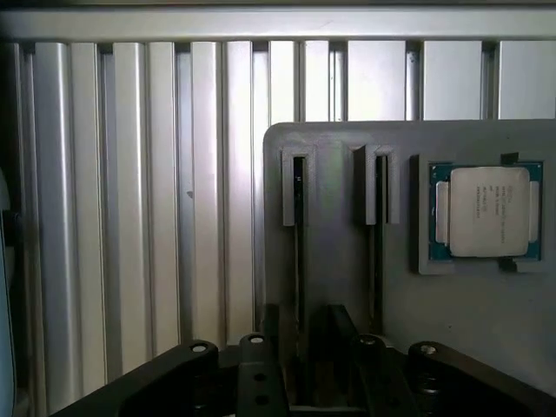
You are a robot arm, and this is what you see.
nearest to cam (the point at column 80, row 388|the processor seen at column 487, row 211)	The processor seen at column 487, row 211
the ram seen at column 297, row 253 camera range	169 mm
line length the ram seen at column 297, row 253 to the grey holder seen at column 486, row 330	106 mm
